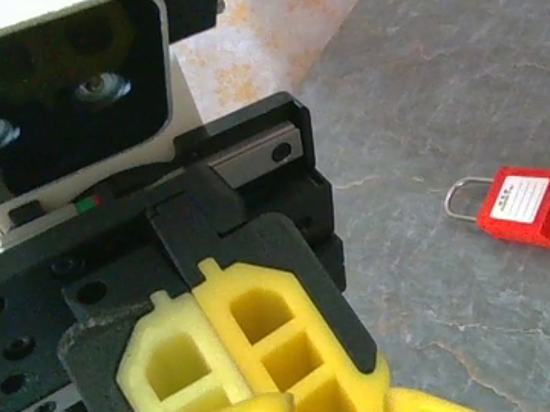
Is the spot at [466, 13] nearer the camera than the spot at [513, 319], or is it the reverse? spot at [513, 319]
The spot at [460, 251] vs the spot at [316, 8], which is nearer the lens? spot at [460, 251]
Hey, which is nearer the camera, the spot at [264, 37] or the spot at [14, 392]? spot at [14, 392]
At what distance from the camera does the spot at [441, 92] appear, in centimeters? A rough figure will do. 45
